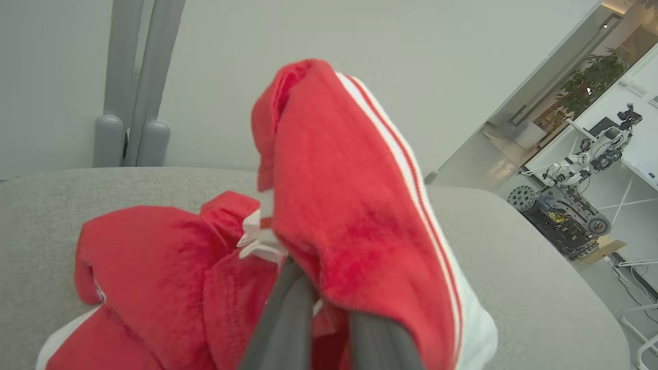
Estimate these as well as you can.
> How far is the pale wall seen at 296,29 from me, looking through this camera?
504 mm
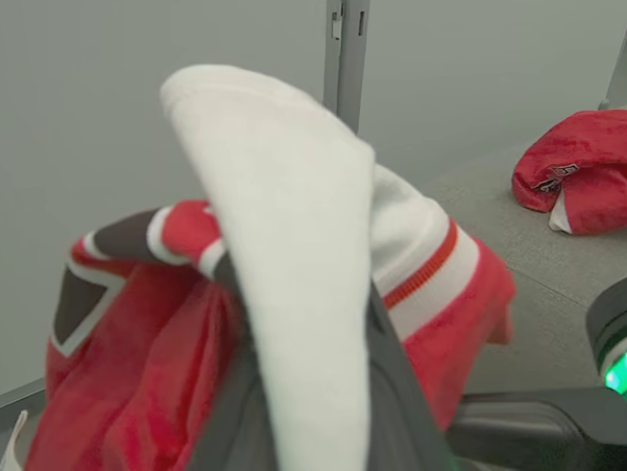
> How far is pixel 264,64 from me, looking through this camera?
681 mm
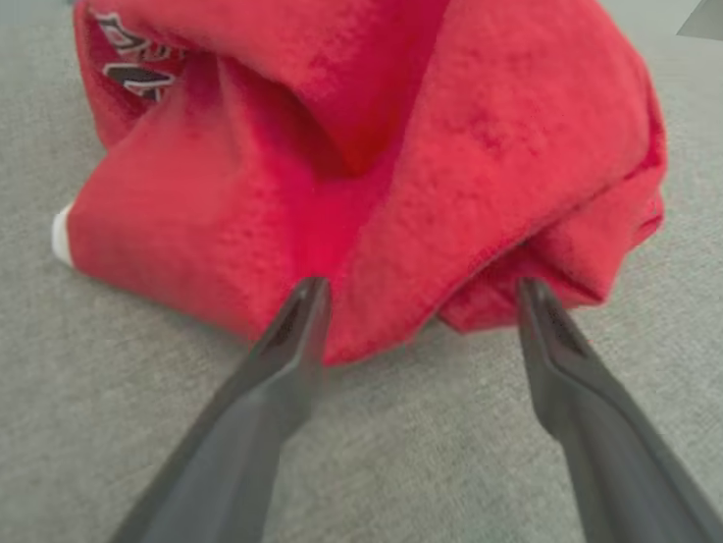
> How far is pixel 37,361 from me, looking through this camera?
125 mm
